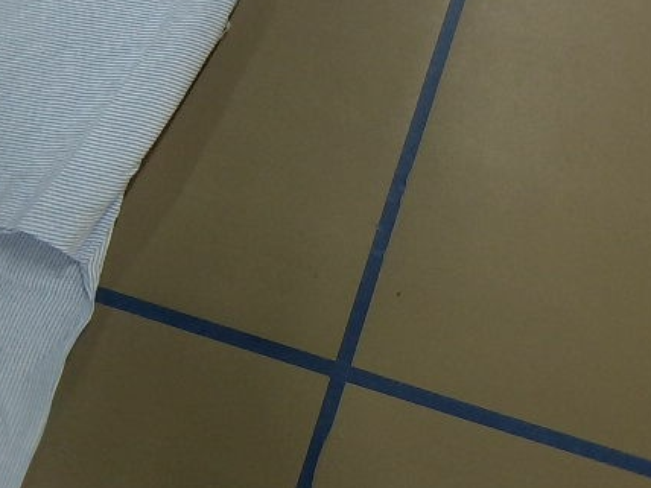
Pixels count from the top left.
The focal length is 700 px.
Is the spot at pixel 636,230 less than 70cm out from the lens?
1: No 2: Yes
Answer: 2: Yes
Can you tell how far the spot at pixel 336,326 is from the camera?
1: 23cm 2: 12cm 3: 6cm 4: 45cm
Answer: 4: 45cm
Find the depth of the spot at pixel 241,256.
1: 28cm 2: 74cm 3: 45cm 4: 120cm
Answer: 3: 45cm
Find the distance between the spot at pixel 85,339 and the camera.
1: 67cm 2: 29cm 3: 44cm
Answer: 3: 44cm
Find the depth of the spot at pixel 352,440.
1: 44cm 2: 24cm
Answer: 1: 44cm
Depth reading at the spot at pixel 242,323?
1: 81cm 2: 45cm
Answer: 2: 45cm
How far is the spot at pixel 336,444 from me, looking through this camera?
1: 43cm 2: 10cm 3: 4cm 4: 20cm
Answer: 1: 43cm
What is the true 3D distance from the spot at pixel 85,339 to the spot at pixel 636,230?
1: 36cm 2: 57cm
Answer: 1: 36cm
